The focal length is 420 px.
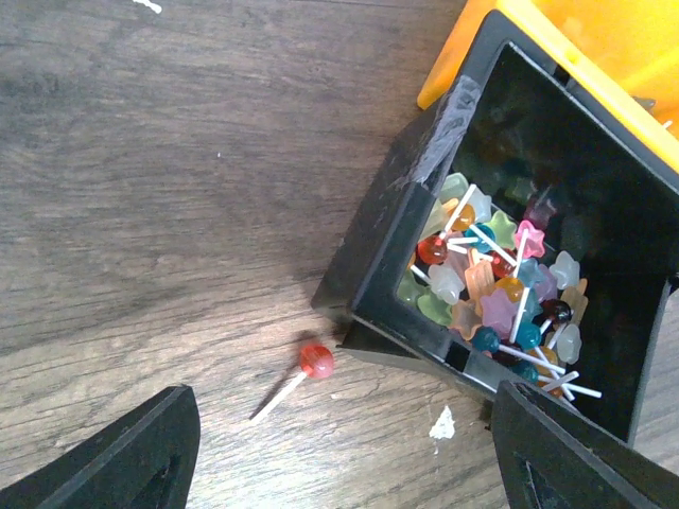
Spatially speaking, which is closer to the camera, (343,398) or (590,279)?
(343,398)

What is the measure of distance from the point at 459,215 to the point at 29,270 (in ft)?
0.599

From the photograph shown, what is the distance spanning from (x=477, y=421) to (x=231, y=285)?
139 mm

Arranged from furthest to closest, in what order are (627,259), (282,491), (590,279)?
(590,279) → (627,259) → (282,491)

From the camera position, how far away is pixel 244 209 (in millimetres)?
180

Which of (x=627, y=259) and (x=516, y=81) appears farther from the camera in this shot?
(x=627, y=259)

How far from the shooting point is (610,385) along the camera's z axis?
0.204m

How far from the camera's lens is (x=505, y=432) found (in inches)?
3.61

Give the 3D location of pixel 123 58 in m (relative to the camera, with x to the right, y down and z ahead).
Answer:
(-0.091, -0.083, 0.170)

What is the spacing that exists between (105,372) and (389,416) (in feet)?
0.395

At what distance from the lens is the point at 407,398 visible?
0.644 feet

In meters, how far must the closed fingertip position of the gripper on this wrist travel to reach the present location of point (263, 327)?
0.088

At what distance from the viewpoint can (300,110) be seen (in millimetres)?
197

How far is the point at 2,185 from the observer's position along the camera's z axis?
14.9cm

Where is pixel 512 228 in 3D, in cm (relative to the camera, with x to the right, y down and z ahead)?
(9.1, -1.6, 22.3)

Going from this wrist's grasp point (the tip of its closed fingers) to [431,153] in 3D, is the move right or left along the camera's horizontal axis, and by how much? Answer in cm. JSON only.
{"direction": "right", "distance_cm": 2.5}

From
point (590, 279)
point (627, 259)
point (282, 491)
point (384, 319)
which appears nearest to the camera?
point (384, 319)

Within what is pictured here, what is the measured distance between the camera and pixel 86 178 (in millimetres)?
159

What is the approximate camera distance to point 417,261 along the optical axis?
0.668 ft

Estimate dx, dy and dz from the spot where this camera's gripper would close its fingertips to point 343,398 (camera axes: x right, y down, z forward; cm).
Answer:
(-0.1, 2.8, 9.0)

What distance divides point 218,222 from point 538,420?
141mm

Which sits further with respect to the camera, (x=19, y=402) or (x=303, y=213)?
(x=303, y=213)

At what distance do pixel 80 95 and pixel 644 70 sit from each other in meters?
0.306

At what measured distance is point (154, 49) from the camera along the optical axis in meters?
0.175

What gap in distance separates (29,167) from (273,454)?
0.477 feet

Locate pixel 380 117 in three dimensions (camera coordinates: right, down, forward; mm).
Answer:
(19, -72, 213)

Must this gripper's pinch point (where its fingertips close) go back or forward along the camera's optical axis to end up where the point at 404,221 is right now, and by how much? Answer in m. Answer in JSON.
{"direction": "forward", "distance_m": 0.021}
